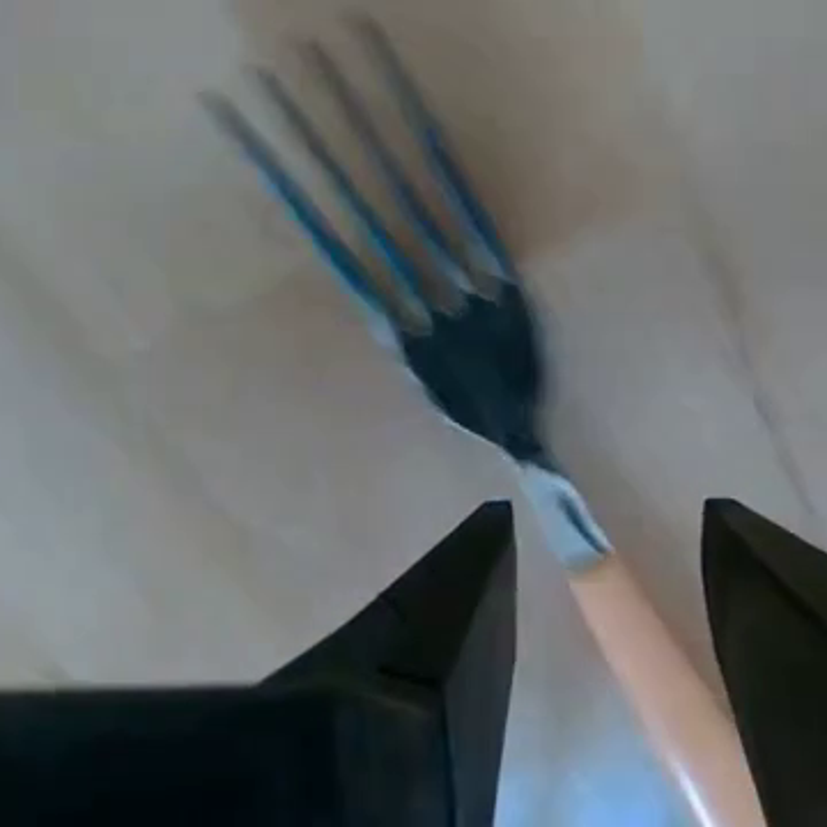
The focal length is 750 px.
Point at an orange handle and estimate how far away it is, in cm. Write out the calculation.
Pixel: (683, 720)
Opposite edges: (636, 715), (699, 680)
Span in the image = sqrt((699 - 636)^2 + (715 - 680)^2) = 72 px
Actual span ≈ 1.4 cm
Distance = focal length * actual span / span in the image = 750 * 1.4 / 72 = 14.6 cm
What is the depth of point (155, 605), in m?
0.132
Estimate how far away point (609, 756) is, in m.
0.157
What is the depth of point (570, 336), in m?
0.119
